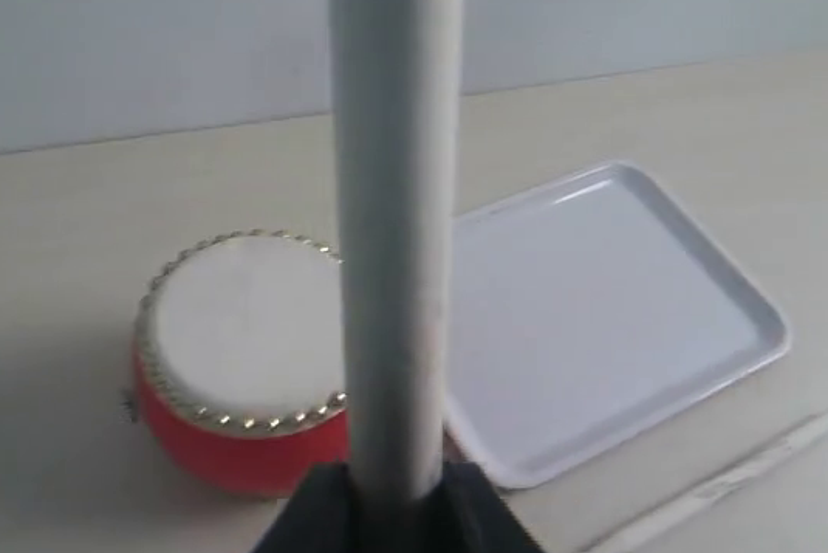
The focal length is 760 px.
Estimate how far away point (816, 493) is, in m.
0.473
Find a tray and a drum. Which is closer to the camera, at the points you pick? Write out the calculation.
Tray: at (602, 315), depth ≈ 53.0 cm
Drum: at (239, 357), depth ≈ 36.9 cm
Depths: 36.9 < 53.0
Closer: drum
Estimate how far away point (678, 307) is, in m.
0.540
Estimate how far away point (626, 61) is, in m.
0.647
